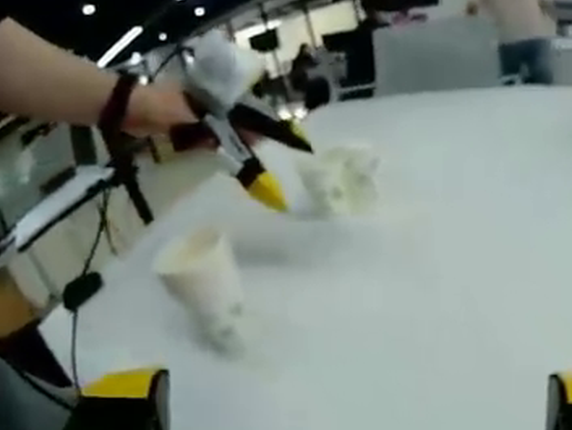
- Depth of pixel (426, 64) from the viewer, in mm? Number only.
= 1038
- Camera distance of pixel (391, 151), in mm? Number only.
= 643
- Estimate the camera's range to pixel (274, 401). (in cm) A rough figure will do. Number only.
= 25
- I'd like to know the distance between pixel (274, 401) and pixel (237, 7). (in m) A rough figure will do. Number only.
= 6.53
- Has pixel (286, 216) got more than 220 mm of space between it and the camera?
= Yes
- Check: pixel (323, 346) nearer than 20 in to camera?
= Yes
